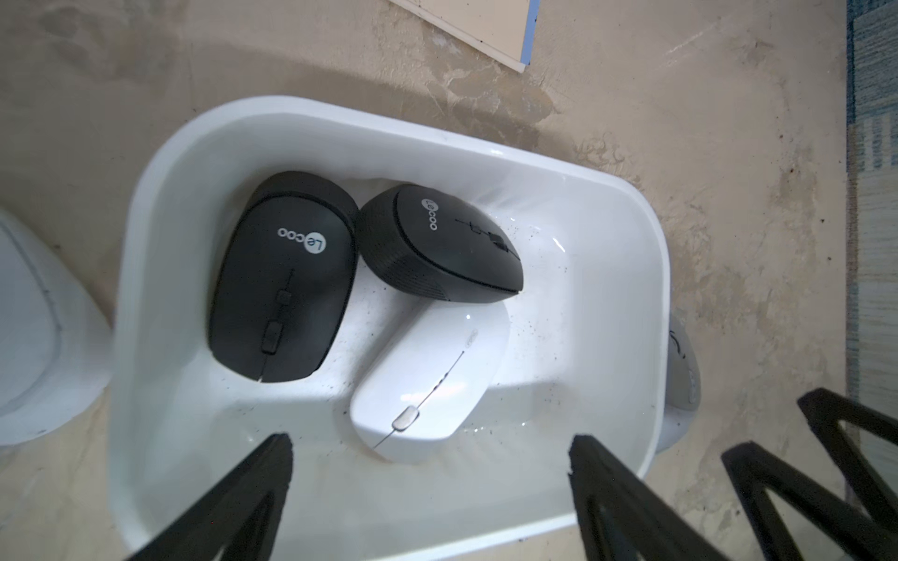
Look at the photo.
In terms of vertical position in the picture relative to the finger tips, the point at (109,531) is further down.
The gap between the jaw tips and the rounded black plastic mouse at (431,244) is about 0.082 meters.
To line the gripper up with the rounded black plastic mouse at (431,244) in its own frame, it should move 0.002 meters to the left and 0.033 meters up.
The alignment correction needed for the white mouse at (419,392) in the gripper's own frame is 0.008 meters to the left and 0.036 meters down.
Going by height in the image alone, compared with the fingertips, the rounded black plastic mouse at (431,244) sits higher.
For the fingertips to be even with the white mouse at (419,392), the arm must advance 0.055 meters.
